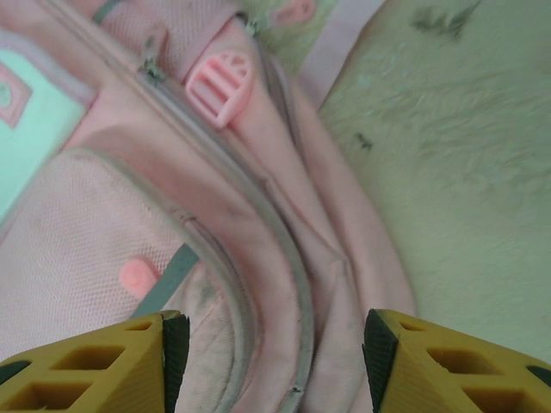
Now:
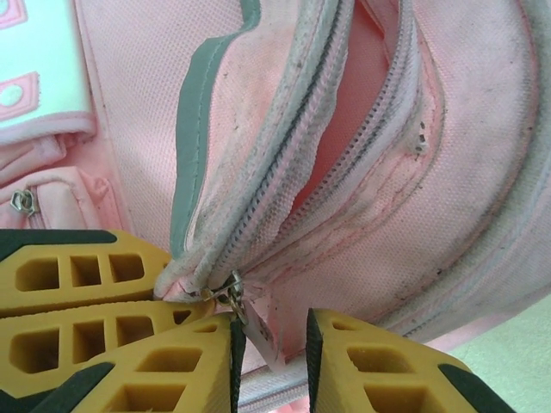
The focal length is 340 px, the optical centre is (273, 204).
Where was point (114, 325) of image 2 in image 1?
moved
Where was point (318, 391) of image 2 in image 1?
on the gripper
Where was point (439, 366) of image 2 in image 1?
on the gripper
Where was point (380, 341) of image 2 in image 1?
on the gripper
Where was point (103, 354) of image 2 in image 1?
on the gripper
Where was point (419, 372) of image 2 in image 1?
on the gripper
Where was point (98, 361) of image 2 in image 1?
on the gripper
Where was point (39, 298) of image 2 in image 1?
out of view
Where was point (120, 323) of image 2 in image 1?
moved
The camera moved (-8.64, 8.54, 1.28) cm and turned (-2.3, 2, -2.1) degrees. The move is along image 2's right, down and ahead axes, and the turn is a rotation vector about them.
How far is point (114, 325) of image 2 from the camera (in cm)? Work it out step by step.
Same point in image 1: it moved, so can't triangulate
Depth ~ 9.1 cm
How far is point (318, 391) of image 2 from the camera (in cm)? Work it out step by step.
Same point in image 1: it moves with the camera, so can't triangulate
Depth ~ 8.1 cm
